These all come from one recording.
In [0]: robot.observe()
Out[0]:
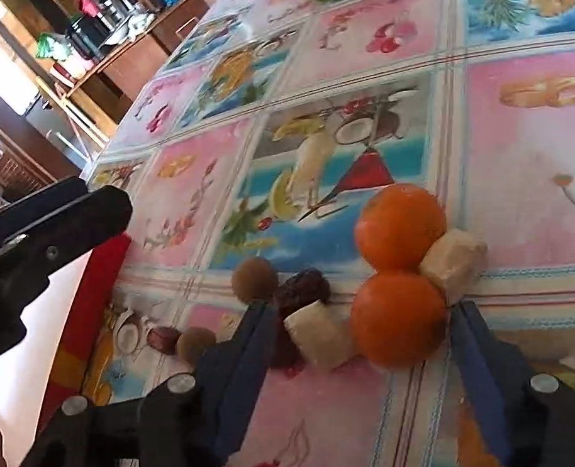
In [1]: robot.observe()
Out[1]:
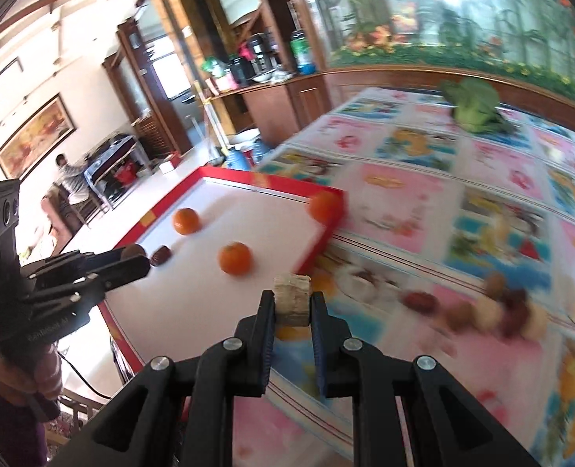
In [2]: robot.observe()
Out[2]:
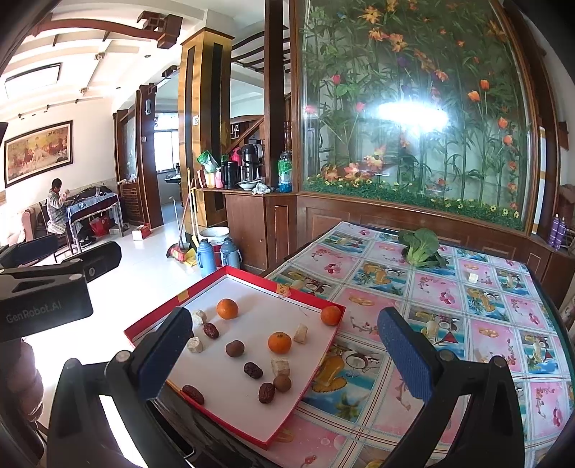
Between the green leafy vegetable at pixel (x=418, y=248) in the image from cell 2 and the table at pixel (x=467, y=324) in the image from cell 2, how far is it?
10.0 inches
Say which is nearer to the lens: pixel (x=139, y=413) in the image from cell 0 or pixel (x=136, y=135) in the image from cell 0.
pixel (x=139, y=413) in the image from cell 0
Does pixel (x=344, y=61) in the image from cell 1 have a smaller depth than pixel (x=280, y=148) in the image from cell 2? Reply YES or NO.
YES
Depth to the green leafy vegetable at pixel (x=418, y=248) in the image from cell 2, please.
20.0 inches
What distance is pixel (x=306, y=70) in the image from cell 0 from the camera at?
11.4 inches
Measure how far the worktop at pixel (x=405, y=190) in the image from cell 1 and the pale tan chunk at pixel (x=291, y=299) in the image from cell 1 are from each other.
8.6 inches
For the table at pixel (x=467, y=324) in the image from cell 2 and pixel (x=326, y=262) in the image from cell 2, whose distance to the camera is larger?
pixel (x=326, y=262) in the image from cell 2
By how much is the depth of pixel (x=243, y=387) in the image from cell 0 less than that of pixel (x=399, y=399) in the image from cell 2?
4.5 inches
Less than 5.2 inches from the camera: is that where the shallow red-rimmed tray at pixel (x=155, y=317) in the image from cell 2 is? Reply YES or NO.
NO
